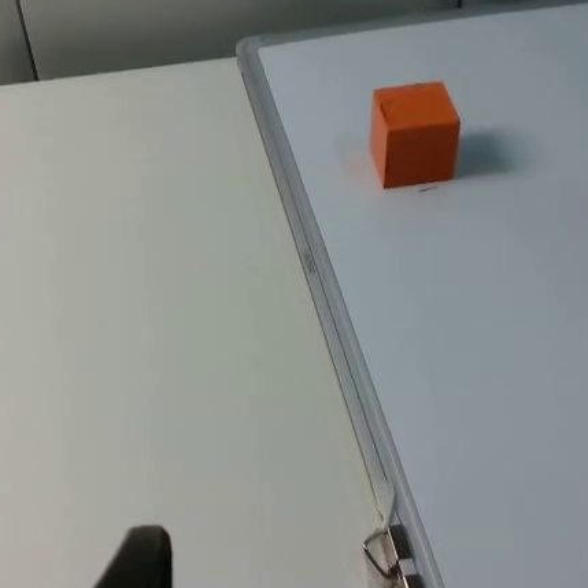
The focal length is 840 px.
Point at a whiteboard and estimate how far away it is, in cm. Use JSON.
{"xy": [491, 284], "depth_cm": 53.5}
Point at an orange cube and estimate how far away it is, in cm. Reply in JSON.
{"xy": [415, 119], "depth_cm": 56.8}
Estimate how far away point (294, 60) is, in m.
0.73
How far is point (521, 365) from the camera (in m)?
0.49
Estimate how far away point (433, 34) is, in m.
0.74
